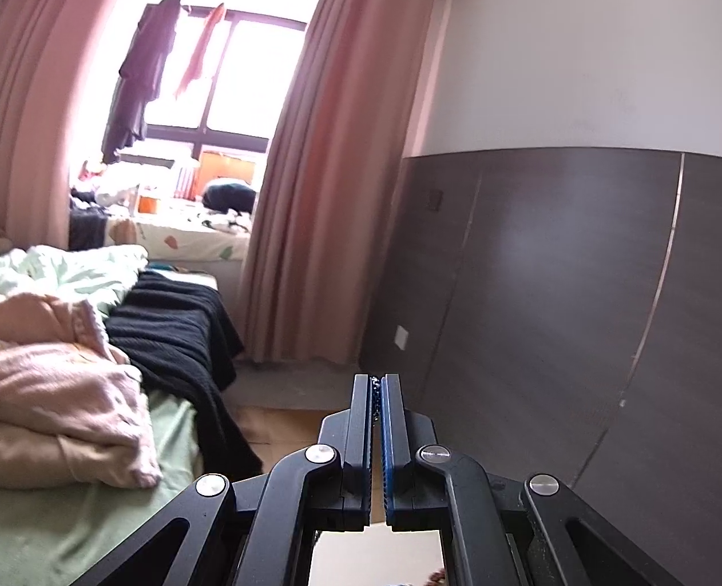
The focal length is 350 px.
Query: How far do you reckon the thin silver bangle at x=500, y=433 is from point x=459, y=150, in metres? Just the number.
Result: not in frame
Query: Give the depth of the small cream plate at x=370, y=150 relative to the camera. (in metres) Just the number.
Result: not in frame
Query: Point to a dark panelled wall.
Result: x=629, y=325
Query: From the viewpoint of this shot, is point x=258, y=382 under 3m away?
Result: yes
